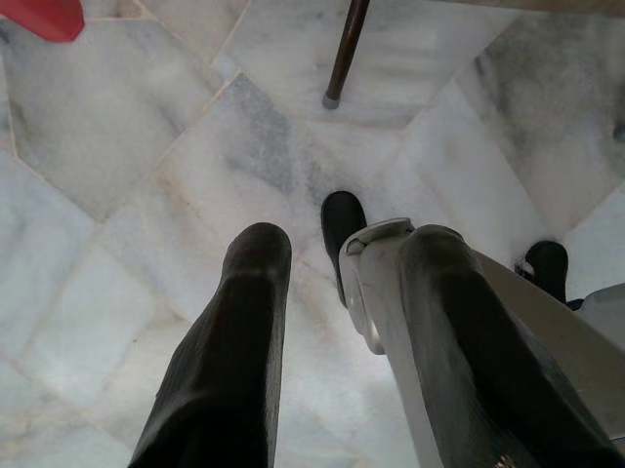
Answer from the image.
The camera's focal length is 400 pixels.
point (x=137, y=62) depth = 61.9 centimetres.
point (x=288, y=178) depth from viewpoint = 64.9 centimetres.
estimated depth of point (x=113, y=417) = 72.4 centimetres.
distance between point (x=113, y=417) and point (x=107, y=383) = 6.8 centimetres.
point (x=107, y=383) depth estimate = 71.3 centimetres.
est. distance point (x=61, y=46) to point (x=137, y=62) = 11.8 centimetres.
point (x=227, y=237)–point (x=45, y=340) distance = 38.0 centimetres.
